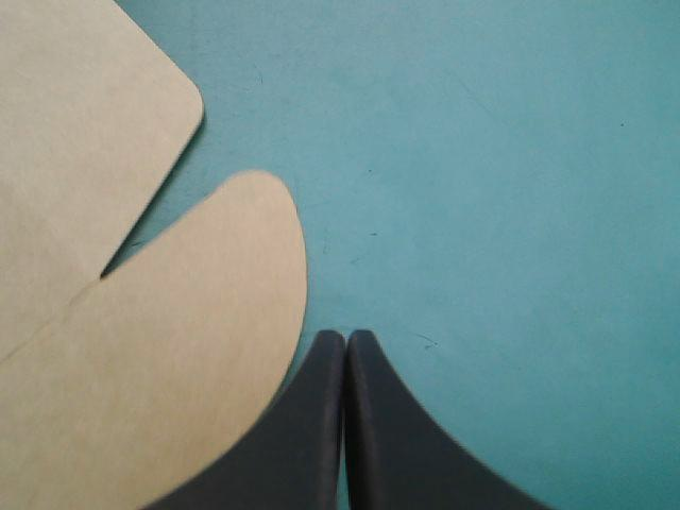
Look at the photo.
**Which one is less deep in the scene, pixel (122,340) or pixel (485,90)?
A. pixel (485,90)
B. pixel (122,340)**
B.

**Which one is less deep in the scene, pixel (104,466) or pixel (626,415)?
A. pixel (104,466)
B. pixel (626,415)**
A.

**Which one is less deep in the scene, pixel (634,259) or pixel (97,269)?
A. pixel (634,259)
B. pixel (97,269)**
B.

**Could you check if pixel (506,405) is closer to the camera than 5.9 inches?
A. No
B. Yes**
A.

